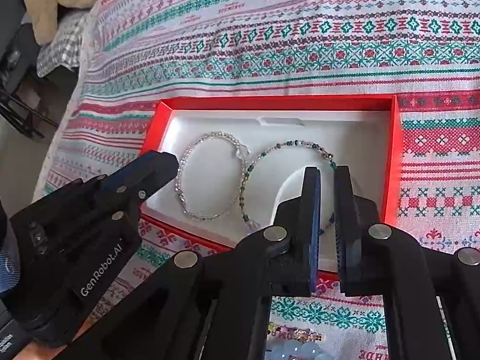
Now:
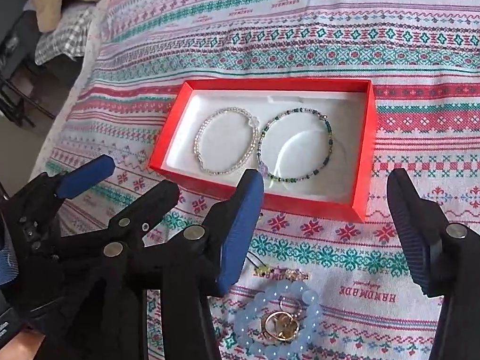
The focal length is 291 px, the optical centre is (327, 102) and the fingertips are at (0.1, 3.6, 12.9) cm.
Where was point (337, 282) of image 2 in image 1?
[356, 345]
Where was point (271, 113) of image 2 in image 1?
[263, 140]
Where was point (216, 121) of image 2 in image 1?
[199, 149]
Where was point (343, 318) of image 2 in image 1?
out of view
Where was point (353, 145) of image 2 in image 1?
[373, 176]
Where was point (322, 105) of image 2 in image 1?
[329, 130]
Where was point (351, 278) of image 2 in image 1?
[373, 341]
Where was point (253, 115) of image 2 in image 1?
[242, 143]
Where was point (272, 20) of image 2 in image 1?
[266, 15]
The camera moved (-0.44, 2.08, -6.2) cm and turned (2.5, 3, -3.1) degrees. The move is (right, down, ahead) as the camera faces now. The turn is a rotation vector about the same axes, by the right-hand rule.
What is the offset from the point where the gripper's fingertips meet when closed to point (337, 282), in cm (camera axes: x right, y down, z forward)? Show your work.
Same point in image 1: (356, 345)
Lens distortion: too large to triangulate
Depth ≈ 18.5 cm
Right of the camera ≈ 0.7 cm
Down from the camera ≈ 13.4 cm
Offset = (right, down, depth) - fingertips = (0.7, 13.4, 18.5) - (0.1, 3.6, 12.9) = (0.6, 9.8, 5.6) cm
If I closed now, would that point be between the fingertips? no
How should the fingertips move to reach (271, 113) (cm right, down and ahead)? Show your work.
Same point in image 1: (263, 140)
Lens distortion: small
With the camera's turn undone = (263, 140) rotated by (-2.5, -3, 3.1) degrees = (244, 150)
Parallax in y = 150 - 113 = 37 px
Pixels from centre = 150 - 102 = 48 px
Depth = (focal length * move down - pixels from centre * move ahead) / parallax = (291 * 2.08 - 48 * (-6.2)) / 37 = (605.28 - (-297.6)) / 37 = 902.88 / 37 = 24.4 cm
Right of the camera = (x - centre x) * depth / focal length = (271 - 327) * 24.4 / 291 = -4.7 cm
Down from the camera = (y - centre y) * depth / focal length = (113 - 102) * 24.4 / 291 = 0.9 cm
Offset = (right, down, depth) - fingertips = (-4.7, 0.9, 24.4) - (0.1, 3.6, 12.9) = (-4.8, -2.7, 11.5) cm
If I closed now, would that point be between the fingertips? no
